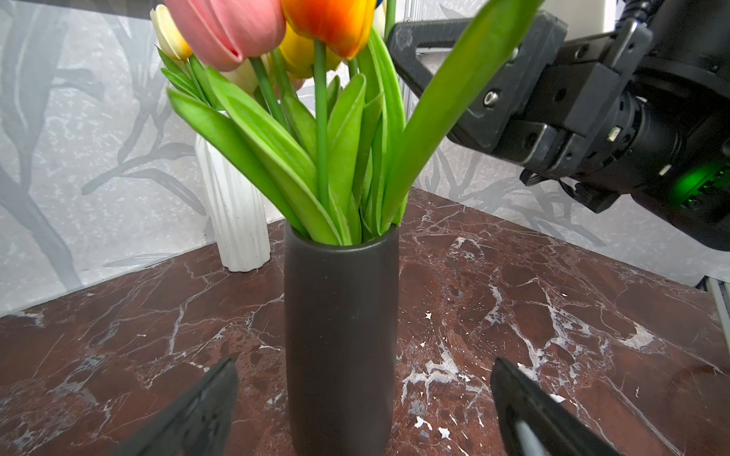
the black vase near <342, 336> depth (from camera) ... 5.8 inches
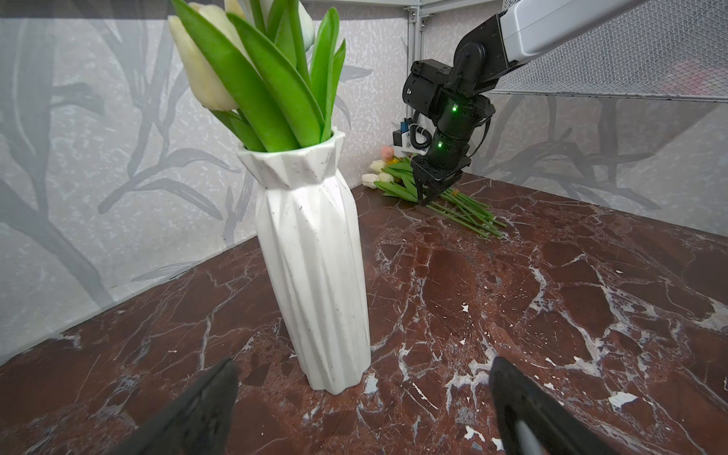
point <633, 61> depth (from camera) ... 17.4 inches
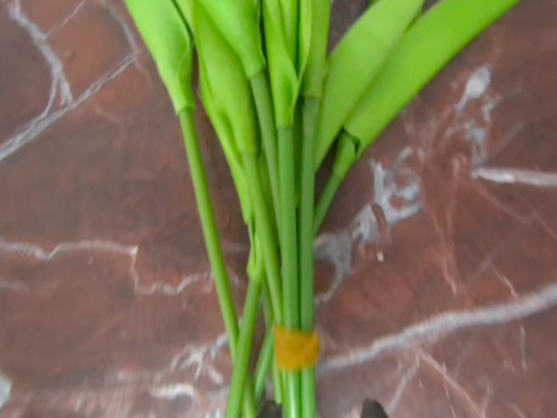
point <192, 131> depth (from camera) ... 5.0 inches
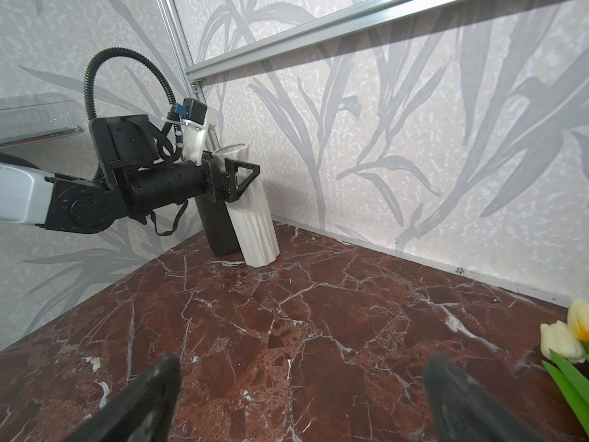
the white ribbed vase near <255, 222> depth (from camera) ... 20.1 inches
